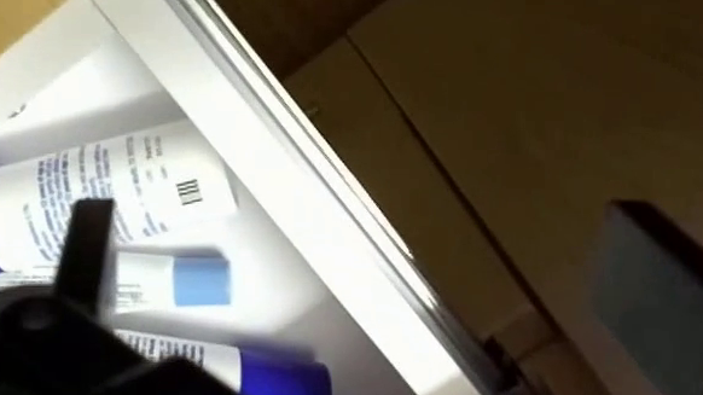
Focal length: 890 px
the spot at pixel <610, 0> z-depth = 60.5 centimeters
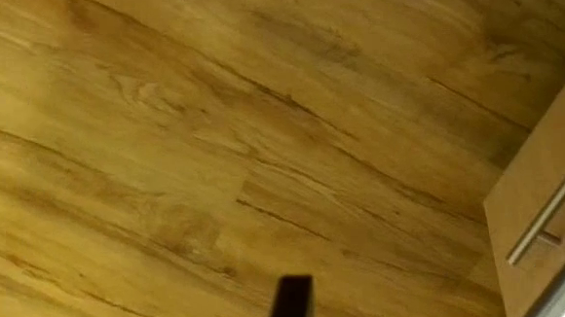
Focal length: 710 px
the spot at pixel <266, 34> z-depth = 95.4 centimeters
